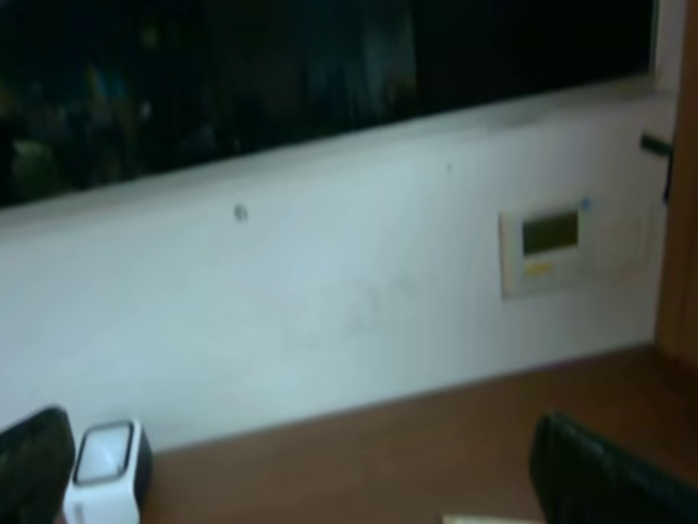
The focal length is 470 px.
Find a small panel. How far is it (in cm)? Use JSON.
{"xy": [544, 248], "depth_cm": 65.0}
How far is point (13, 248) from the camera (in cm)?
59.1
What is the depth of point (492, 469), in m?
0.561
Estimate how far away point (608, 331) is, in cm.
70.9
